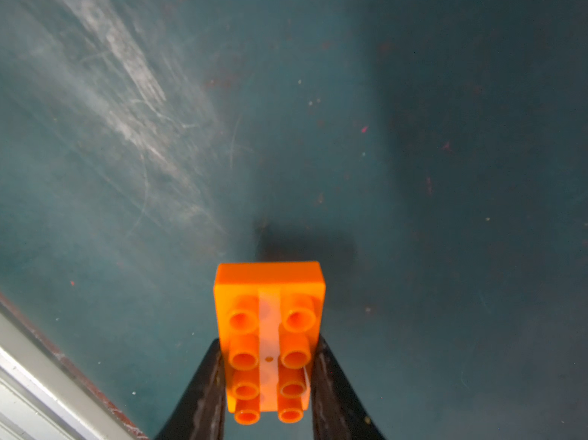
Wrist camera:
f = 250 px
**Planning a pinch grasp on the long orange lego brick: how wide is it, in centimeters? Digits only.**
3.0

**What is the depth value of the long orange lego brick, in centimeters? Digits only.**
7.5

